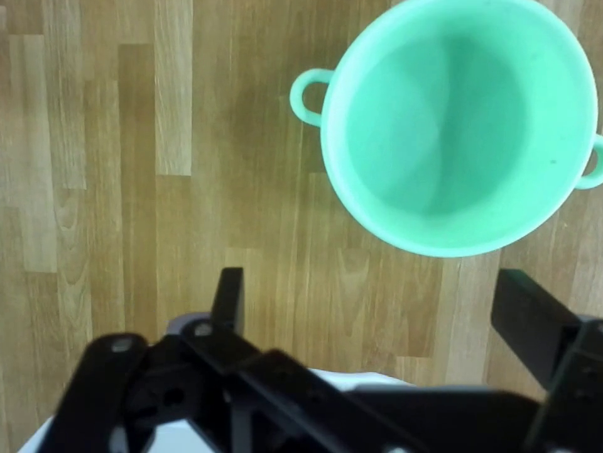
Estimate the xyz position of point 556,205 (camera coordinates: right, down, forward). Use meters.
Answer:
(0.152, -0.013, 0.281)

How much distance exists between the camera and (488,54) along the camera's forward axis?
30.8cm

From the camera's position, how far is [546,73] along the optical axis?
0.950ft

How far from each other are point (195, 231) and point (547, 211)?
24.0 centimetres

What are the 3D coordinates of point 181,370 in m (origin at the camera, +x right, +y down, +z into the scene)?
(-0.029, 0.035, 0.110)

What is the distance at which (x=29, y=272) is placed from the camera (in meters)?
0.364

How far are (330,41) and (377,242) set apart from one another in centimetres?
14.8

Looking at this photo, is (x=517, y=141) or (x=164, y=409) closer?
(x=164, y=409)

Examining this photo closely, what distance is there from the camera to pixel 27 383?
384 mm

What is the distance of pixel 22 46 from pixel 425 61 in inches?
11.30

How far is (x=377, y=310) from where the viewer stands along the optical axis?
1.184ft

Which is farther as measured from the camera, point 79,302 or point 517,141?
point 79,302

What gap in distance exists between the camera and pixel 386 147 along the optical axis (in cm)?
32.9

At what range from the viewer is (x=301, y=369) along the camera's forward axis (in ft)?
0.305

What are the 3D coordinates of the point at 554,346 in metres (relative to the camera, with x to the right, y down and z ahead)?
(0.069, 0.033, 0.129)

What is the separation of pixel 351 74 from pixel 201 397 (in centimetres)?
22.1

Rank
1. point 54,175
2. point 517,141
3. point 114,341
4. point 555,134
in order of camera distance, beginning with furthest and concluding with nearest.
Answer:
point 54,175 → point 517,141 → point 555,134 → point 114,341

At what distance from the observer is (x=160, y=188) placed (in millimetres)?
346

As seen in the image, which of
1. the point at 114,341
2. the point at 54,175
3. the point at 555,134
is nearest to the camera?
the point at 114,341

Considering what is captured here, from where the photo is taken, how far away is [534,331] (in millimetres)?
137

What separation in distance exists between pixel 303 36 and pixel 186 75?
0.087m

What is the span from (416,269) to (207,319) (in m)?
0.260
